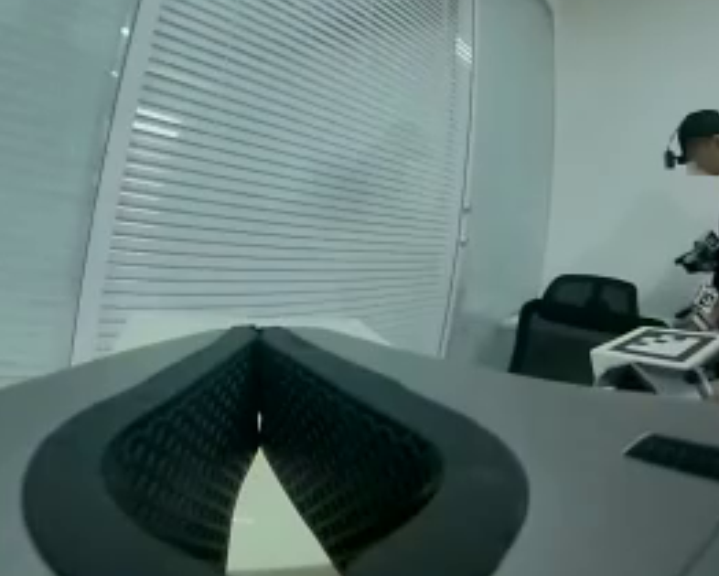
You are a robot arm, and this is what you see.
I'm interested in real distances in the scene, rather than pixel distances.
- range the spot at (x=574, y=146) to the spot at (x=144, y=86): 83 inches
- the spot at (x=231, y=272) camera range: 27 inches
- the spot at (x=429, y=34) depth: 39 inches
- farther target (the spot at (x=275, y=67), the spot at (x=531, y=245)): the spot at (x=531, y=245)
- the spot at (x=144, y=86) vs the spot at (x=574, y=146) nearer: the spot at (x=144, y=86)
